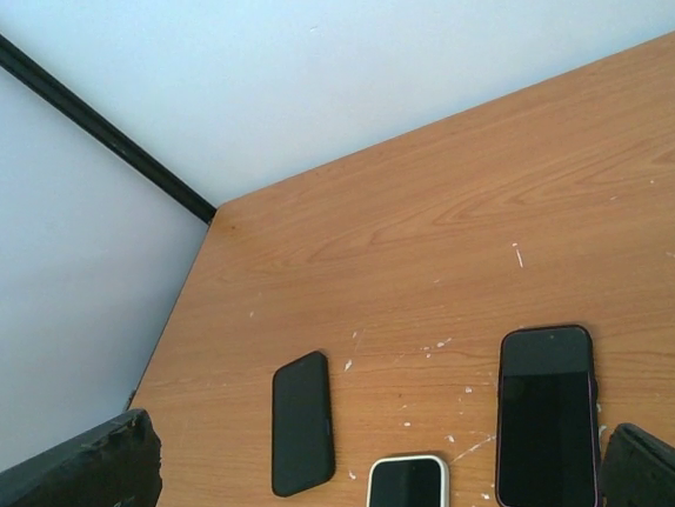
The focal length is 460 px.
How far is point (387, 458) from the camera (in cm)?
41.7
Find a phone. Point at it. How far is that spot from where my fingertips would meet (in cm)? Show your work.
Where the fingertips would meet: pixel (382, 436), depth ≈ 9.6 cm
Phone: pixel (547, 428), depth ≈ 35.6 cm
Forward = object depth - fingertip depth = 35.6 - 9.6 = 26.0 cm
Right of the fingertips ≈ 13.2 cm
Down from the fingertips ≈ 8.3 cm
Distance = sqrt(forward^2 + right^2 + down^2) = sqrt(26.0^2 + 13.2^2 + 8.3^2) = 30.3 cm
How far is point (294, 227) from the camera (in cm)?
73.6
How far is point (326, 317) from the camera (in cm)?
58.1
